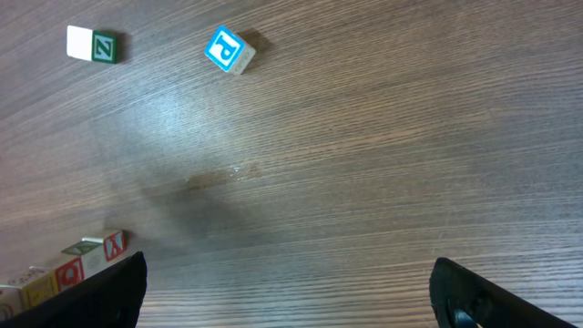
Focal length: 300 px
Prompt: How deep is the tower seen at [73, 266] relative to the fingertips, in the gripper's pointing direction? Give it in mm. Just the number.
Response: 154

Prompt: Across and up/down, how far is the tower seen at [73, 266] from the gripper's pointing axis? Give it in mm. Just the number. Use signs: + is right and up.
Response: [-221, -148]

